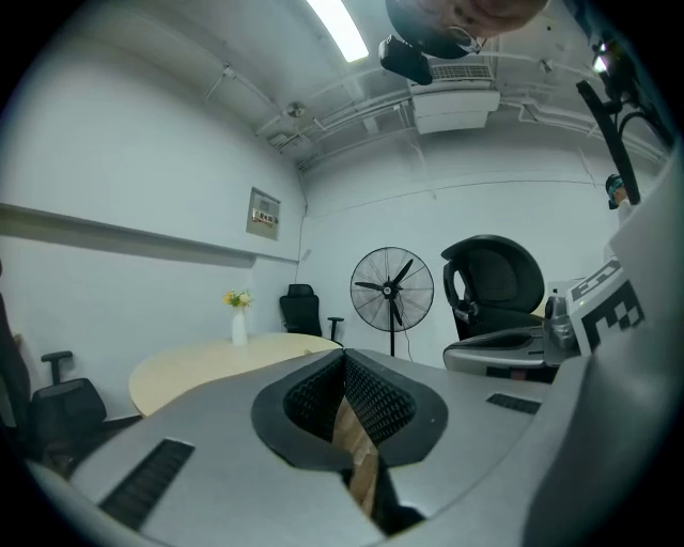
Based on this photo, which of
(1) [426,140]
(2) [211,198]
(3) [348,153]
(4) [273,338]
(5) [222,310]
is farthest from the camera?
(3) [348,153]

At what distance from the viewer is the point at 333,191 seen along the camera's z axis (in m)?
2.31

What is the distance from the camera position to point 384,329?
150.2 centimetres

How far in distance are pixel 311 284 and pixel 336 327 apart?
27.62 inches

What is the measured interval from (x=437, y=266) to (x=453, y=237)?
37.9 cm

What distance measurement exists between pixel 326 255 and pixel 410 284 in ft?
4.09

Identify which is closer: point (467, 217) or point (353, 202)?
point (467, 217)

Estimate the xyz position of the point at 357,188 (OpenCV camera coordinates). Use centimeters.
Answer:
(22.0, -116.0, 214.4)

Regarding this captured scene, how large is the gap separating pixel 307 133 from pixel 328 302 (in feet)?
7.90

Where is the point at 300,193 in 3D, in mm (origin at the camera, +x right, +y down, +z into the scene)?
(-678, -1254, 2467)

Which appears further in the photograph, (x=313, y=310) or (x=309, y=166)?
(x=309, y=166)

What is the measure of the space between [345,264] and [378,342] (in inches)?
42.14

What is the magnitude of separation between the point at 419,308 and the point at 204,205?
7.073 ft

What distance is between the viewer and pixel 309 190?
8.274ft

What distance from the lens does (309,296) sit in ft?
7.07

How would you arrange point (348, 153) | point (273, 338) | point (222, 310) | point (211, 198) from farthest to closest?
point (348, 153) > point (222, 310) > point (211, 198) > point (273, 338)

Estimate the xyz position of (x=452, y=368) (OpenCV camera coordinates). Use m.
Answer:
(0.112, 0.100, 0.129)

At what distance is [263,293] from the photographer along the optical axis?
1774 millimetres

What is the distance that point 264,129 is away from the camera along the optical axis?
157.8 centimetres

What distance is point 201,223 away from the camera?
44.06 inches

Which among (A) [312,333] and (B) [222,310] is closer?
(B) [222,310]

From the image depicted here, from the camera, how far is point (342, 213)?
221.6 cm

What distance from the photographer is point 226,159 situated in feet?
4.23
